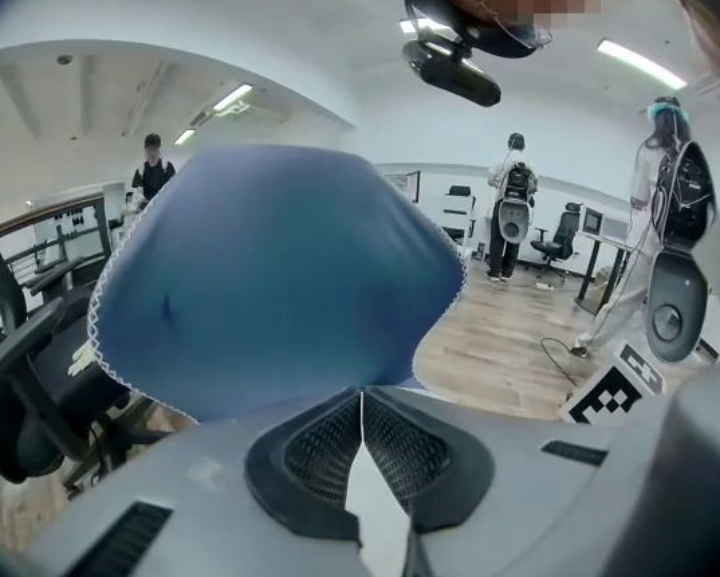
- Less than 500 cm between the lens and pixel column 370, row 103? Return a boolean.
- True
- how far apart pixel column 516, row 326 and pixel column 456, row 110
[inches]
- Approx. 121.8 in.
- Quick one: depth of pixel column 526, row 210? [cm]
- Approx. 172.0 cm.
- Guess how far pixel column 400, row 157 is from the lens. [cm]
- Approx. 292.5 cm.
